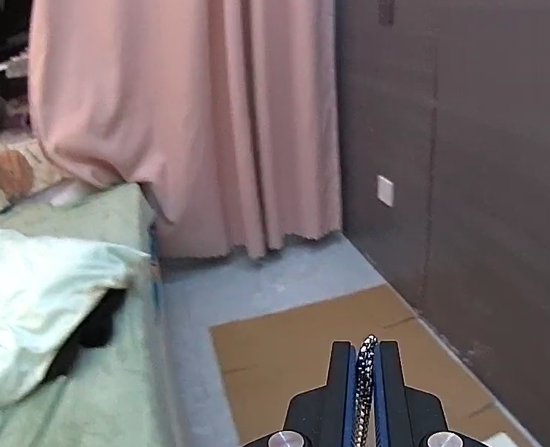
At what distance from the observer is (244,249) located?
6.600 ft

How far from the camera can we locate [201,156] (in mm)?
1651

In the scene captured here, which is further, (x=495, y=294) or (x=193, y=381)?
(x=193, y=381)

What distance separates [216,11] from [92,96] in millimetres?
516

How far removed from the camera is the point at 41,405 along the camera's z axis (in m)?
0.652

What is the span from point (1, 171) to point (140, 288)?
1.025 meters

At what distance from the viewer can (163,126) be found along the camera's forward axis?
1.579 m

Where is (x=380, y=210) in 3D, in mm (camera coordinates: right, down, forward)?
(382, -50, 1603)

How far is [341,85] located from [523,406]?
132.9 centimetres

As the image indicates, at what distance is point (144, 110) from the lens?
1543mm

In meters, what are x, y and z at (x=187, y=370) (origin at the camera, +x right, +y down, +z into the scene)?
(-0.290, 0.457, 1.356)

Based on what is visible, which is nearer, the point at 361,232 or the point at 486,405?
the point at 486,405

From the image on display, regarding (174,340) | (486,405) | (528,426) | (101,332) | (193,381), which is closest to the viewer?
(101,332)

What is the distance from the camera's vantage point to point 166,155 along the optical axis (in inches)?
64.18

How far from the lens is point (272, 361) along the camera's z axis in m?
1.353

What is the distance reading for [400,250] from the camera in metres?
1.500

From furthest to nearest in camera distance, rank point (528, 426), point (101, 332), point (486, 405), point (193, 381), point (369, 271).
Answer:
point (369, 271), point (193, 381), point (486, 405), point (528, 426), point (101, 332)

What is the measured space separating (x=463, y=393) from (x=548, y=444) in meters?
0.295

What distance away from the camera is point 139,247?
1194 mm

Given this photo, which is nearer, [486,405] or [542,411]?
[542,411]

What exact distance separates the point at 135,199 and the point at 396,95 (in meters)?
0.917

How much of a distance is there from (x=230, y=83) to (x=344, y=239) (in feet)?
2.862

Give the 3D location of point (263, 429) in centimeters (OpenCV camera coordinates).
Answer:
(-4.7, 54.6, 111.5)
